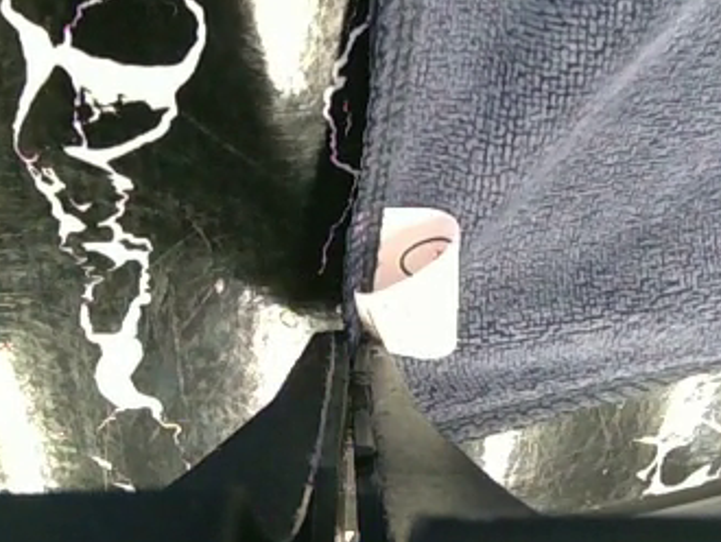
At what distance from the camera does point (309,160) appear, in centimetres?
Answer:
It's 13.6 centimetres away.
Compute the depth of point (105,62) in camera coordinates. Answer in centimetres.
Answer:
The camera is 11.7 centimetres from point (105,62).
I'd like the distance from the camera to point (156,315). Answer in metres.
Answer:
Roughly 0.146 metres.
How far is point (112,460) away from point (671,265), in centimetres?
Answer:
I get 11.5 centimetres.
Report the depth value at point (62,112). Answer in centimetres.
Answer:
Approximately 12.0 centimetres.
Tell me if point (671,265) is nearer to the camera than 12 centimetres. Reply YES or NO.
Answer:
NO
